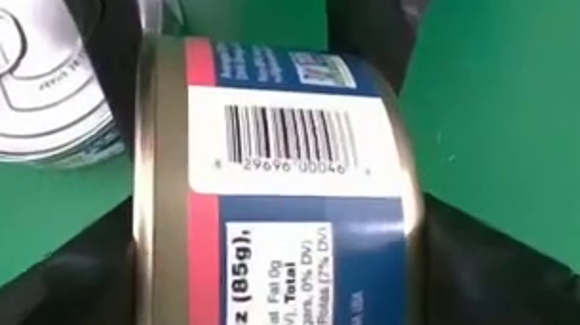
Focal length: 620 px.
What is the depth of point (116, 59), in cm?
12.2
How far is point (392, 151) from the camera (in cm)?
9.8
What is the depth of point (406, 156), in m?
0.099
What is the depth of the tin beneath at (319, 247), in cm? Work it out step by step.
True span ≈ 4.1 cm
Endpoints: (137, 245), (418, 249)
Apparent span = √((418 − 137)² + (249 − 245)²) = 281 px
Depth = focal length × true span / apparent span = 620 × 4.1 / 281 = 9.0 cm
